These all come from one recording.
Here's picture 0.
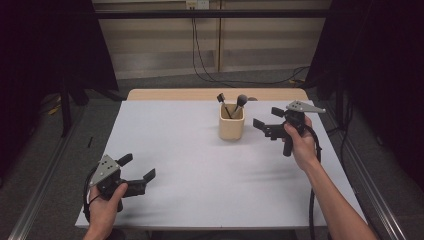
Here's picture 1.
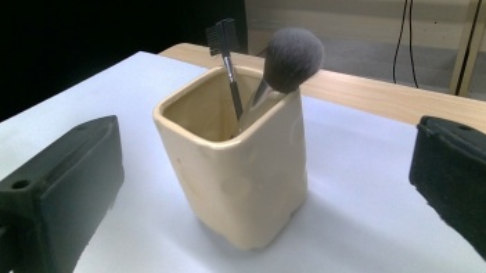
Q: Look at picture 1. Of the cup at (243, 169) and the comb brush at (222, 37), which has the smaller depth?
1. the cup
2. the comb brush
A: 1
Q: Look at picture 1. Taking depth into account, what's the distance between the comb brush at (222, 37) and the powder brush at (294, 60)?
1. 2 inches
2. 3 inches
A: 2
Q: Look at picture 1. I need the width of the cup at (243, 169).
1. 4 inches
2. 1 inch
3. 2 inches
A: 1
